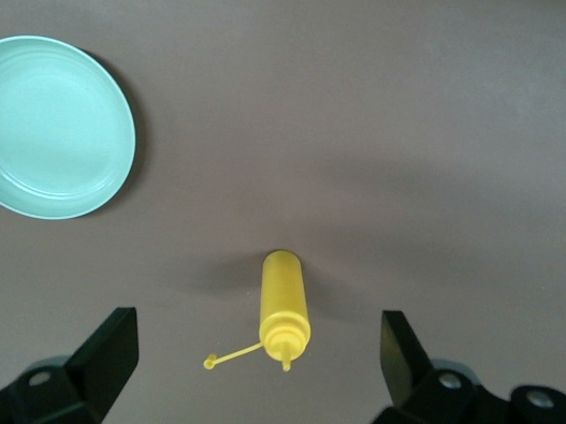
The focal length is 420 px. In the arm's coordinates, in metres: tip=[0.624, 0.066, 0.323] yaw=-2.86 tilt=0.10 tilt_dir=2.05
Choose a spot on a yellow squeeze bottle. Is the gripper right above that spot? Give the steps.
Yellow squeeze bottle: at (285, 308)
Where the gripper would land: (272, 160)
Gap right in the image ≈ 0.010 m
Gap up in the image ≈ -0.119 m
Image right, in the arm's axes = (cos(yaw), sin(yaw)) = (cos(-2.86), sin(-2.86)) = (-0.961, -0.278)
Image up, in the arm's axes = (-sin(yaw), cos(yaw)) = (0.278, -0.961)
Move = gap right * image right + gap up * image up = 0.010 * (-0.961, -0.278) + (-0.119) * (0.278, -0.961) = (-0.043, 0.112) m
New position = tip + move = (0.624, 0.066) + (-0.043, 0.112) = (0.581, 0.178) m
Distance to move = sqrt((-0.043)^2 + 0.112^2) = 0.120 m
Lined up (within 0.02 m)? 0.120 >= 0.02, so no
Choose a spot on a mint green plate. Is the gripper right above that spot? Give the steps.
Mint green plate: at (42, 128)
Where the gripper would land: (272, 160)
Gap right in the image ≈ -0.256 m
Gap up in the image ≈ 0.042 m
Image right, in the arm's axes = (cos(yaw), sin(yaw)) = (cos(-2.86), sin(-2.86)) = (-0.961, -0.278)
Image up, in the arm's axes = (-sin(yaw), cos(yaw)) = (0.278, -0.961)
Move = gap right * image right + gap up * image up = -0.256 * (-0.961, -0.278) + 0.042 * (0.278, -0.961) = (0.258, 0.031) m
New position = tip + move = (0.624, 0.066) + (0.258, 0.031) = (0.882, 0.097) m
Distance to move = sqrt(0.258^2 + 0.031^2) = 0.260 m
Lined up (within 0.02 m)? 0.260 >= 0.02, so no
